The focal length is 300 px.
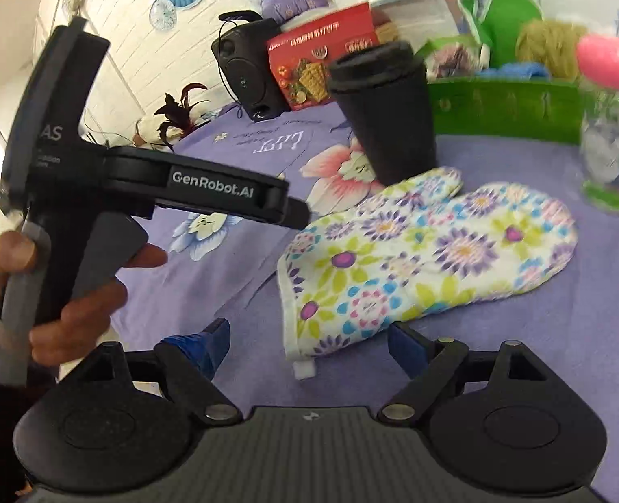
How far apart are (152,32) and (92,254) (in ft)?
3.385

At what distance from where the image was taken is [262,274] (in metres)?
0.255

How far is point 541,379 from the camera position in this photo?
0.194 ft

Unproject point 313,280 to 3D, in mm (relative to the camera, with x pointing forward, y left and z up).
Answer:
(190, -3, -18)

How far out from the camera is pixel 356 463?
43 millimetres

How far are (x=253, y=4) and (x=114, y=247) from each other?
0.706 meters

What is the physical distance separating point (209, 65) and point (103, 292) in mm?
861

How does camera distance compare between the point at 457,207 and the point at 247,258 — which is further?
the point at 247,258

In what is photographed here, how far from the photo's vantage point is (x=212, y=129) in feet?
2.416

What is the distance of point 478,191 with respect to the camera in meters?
0.190

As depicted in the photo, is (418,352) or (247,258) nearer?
(418,352)

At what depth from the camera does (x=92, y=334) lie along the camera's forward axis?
13.6cm

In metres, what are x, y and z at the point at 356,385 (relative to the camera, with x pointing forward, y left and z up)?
(0.154, -0.026, -0.074)

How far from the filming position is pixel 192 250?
342 mm

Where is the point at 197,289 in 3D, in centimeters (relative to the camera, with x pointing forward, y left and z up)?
(28.2, 10.9, -3.7)

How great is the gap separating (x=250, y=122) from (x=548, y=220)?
25.79 inches

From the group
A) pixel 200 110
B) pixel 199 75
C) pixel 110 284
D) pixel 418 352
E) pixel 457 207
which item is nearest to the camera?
pixel 418 352

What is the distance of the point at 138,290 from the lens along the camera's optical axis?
33.8cm

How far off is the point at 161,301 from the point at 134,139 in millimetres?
806

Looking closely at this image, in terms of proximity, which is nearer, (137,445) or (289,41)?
(137,445)

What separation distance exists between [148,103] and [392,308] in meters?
1.294

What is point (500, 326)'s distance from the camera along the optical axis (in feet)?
0.455

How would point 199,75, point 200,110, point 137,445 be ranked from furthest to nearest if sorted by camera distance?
point 200,110
point 199,75
point 137,445
